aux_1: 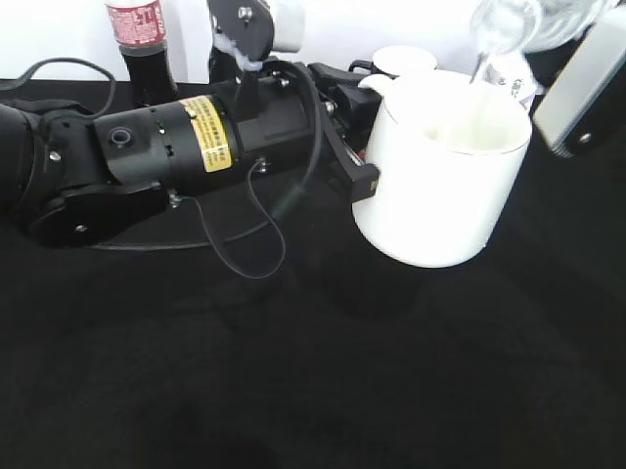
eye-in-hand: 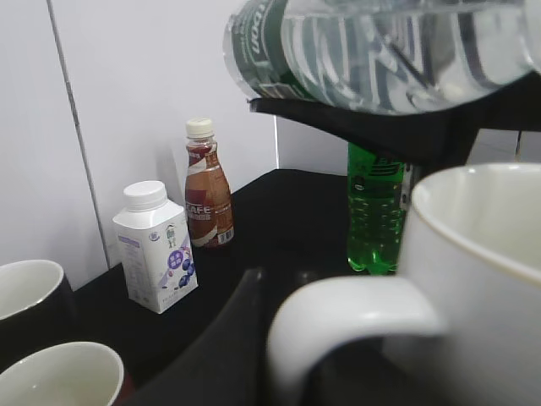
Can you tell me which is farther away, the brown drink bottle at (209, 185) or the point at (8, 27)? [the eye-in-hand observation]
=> In terms of distance to the camera, between the brown drink bottle at (209, 185) and the point at (8, 27) the larger belongs to the brown drink bottle at (209, 185).
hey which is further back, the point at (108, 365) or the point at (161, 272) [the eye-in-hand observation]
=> Of the two, the point at (108, 365) and the point at (161, 272), the farther is the point at (161, 272).
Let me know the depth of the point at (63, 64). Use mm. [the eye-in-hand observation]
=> Along the camera's viewing axis, the point at (63, 64) is 425 millimetres out.
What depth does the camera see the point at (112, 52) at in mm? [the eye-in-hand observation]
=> The distance between the camera and the point at (112, 52) comes out to 470 millimetres.
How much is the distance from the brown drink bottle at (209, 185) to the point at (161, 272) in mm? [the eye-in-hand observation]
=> The vector from the brown drink bottle at (209, 185) to the point at (161, 272) has a length of 135 millimetres.
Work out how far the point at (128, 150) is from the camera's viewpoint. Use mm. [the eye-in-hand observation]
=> The point at (128, 150) sits 505 millimetres from the camera.
